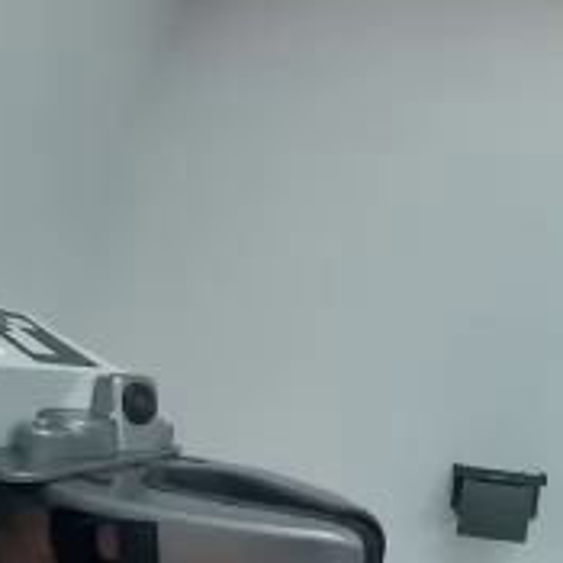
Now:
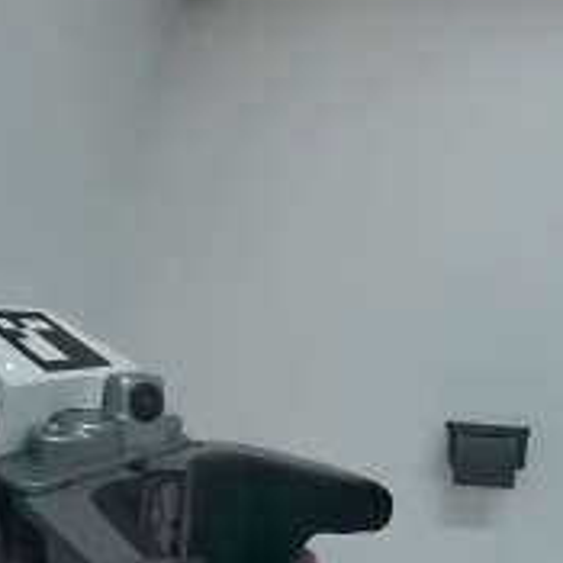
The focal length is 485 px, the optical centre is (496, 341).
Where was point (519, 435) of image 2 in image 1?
[533, 484]
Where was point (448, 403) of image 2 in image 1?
[456, 447]
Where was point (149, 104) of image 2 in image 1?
[150, 86]
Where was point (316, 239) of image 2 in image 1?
[320, 247]
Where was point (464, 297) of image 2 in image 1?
[481, 324]
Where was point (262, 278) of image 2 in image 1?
[255, 285]
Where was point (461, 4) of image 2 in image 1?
[494, 9]
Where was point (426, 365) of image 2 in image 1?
[433, 396]
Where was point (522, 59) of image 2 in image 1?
[557, 72]
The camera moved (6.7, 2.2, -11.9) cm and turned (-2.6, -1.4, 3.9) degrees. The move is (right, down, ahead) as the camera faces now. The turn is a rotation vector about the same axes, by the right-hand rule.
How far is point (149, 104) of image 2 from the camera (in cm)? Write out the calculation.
In image 1: (150, 86)
Lens distortion: too large to triangulate
Estimated depth ≈ 126.8 cm
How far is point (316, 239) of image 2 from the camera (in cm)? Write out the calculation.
In image 1: (320, 247)
Lens distortion: too large to triangulate
Estimated depth ≈ 120.6 cm
